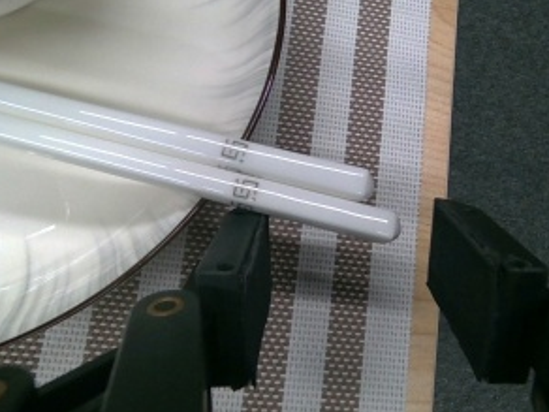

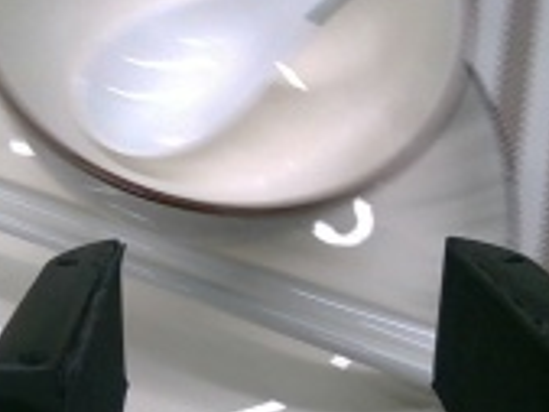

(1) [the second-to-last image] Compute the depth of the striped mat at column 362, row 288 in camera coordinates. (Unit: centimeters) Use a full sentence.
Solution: The distance from the camera to the striped mat at column 362, row 288 is 12.5 centimeters.
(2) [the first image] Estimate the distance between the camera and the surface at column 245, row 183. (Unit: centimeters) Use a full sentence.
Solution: The surface at column 245, row 183 lies at roughly 9.4 centimeters from the camera.
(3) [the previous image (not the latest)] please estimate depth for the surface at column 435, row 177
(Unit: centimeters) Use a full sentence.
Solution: The surface at column 435, row 177 is at a depth of 13.3 centimeters.
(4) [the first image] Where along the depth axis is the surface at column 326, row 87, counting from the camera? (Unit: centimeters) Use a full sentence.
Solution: Looking through the camera, the surface at column 326, row 87 is about 13.6 centimeters away.
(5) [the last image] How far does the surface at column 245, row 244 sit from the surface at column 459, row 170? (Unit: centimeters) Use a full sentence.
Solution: The real-world distance between the surface at column 459, row 170 and the surface at column 245, row 244 is approximately 6.8 centimeters.
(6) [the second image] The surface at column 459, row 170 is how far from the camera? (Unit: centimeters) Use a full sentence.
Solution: The distance between the lens and the surface at column 459, row 170 is 21.5 centimeters.
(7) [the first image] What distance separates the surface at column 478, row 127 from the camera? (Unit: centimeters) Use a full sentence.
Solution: The surface at column 478, row 127 sits 80.0 centimeters from the camera.
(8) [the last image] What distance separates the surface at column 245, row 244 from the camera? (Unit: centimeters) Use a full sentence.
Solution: The surface at column 245, row 244 appears at a camera distance of 20.8 centimeters.
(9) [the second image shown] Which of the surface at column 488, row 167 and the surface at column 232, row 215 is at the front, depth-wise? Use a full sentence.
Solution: Looking at the surface at column 488, row 167 and the surface at column 232, row 215, what sits nearer the lens is the surface at column 232, row 215.
